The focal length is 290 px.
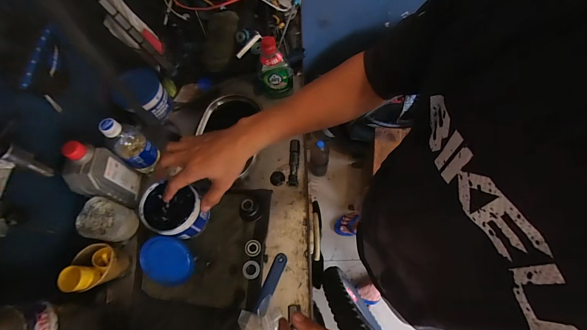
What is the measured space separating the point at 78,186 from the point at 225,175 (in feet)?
0.92

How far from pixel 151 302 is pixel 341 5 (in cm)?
105.2

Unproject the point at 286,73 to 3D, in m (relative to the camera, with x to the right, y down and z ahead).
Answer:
(-0.016, -0.203, 0.637)

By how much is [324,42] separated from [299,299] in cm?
96.4

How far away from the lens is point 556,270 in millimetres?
179

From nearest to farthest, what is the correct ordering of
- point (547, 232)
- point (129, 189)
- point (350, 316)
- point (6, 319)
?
1. point (547, 232)
2. point (6, 319)
3. point (129, 189)
4. point (350, 316)

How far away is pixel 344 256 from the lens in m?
1.36

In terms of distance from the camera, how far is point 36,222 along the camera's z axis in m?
0.47

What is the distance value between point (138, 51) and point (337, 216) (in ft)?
3.61

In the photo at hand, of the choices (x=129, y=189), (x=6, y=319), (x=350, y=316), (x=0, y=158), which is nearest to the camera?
(x=6, y=319)

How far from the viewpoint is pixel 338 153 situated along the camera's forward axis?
1.50 meters

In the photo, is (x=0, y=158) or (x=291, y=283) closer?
(x=0, y=158)

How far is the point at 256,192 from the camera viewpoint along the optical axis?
60.8 centimetres

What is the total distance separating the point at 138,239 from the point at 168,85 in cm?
37.0

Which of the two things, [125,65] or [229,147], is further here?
[125,65]

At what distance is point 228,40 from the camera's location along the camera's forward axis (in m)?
0.69

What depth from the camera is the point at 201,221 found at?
1.842ft

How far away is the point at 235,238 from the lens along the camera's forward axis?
0.56 m

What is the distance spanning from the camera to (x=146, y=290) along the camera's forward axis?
54.7cm

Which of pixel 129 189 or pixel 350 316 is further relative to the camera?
pixel 350 316

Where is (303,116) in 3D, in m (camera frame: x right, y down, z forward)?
(0.015, -0.073, 0.432)

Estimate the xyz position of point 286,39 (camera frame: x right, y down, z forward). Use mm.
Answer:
(-19, -336, 766)

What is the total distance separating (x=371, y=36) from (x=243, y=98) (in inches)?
27.90
